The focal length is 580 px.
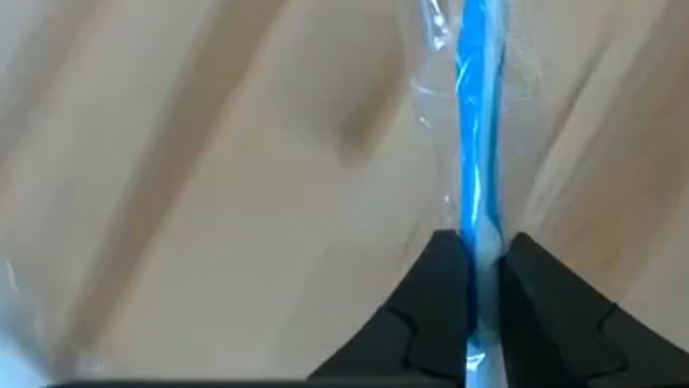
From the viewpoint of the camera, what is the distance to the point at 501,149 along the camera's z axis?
16.8cm

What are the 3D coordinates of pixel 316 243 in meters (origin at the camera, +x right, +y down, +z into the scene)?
(-0.007, 0.014, 0.172)

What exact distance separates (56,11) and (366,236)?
107mm

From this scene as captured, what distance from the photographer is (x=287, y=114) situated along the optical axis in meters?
0.170

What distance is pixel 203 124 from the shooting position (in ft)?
0.561

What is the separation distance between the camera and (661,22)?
0.531 ft

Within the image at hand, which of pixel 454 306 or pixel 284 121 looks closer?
pixel 454 306

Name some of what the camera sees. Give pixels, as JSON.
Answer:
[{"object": "blue wrapped toothbrush", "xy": [467, 38]}]

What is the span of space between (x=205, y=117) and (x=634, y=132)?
0.415 feet

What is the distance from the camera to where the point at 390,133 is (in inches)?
6.65

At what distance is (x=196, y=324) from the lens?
0.175 meters

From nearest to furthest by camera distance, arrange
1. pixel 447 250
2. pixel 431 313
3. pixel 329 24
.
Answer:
pixel 431 313 < pixel 447 250 < pixel 329 24

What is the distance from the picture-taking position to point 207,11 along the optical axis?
168 millimetres

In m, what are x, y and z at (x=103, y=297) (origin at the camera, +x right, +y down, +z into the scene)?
(-0.067, 0.029, 0.176)

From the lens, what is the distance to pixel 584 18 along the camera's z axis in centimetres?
16.3

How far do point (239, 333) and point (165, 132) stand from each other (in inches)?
2.41

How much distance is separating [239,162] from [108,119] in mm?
38

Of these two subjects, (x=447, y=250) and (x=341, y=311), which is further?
(x=341, y=311)
